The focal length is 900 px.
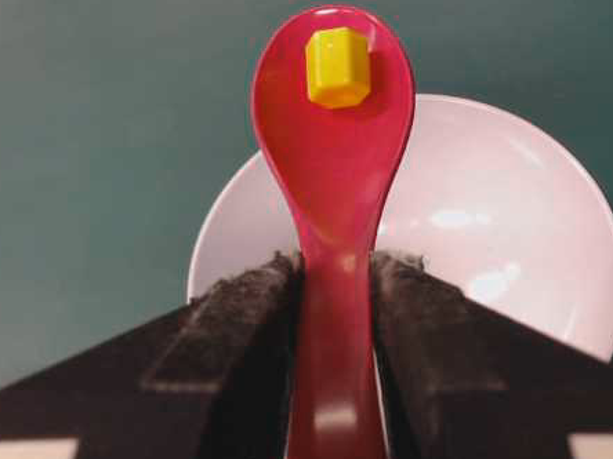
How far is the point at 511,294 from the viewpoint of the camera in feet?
1.147

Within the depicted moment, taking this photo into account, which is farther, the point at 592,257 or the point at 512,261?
the point at 512,261

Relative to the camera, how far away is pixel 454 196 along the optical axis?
0.367 metres

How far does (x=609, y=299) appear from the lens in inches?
11.60

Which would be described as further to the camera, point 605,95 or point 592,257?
point 605,95

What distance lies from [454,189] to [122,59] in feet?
0.698

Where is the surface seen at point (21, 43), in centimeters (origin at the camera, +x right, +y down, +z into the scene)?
(-15.7, -10.3, 50.7)

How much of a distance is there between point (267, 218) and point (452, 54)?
0.152 meters

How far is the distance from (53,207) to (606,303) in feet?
0.883

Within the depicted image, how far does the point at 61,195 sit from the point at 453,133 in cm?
20.3

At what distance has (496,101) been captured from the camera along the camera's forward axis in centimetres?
42.8

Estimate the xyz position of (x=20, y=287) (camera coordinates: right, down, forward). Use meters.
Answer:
(-0.132, 0.027, 0.420)

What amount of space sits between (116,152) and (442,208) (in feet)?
0.570

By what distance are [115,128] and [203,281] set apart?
161mm

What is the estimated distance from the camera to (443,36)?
454 millimetres

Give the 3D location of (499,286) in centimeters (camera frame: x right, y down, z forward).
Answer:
(7.7, 2.3, 35.5)

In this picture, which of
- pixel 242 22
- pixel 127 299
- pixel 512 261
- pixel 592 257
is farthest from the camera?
pixel 242 22

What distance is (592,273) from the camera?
307mm

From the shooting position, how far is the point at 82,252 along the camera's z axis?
42.5cm

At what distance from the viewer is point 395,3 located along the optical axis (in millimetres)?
472

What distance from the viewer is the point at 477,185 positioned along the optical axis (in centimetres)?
35.8

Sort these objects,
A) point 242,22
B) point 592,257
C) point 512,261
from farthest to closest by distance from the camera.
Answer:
point 242,22
point 512,261
point 592,257
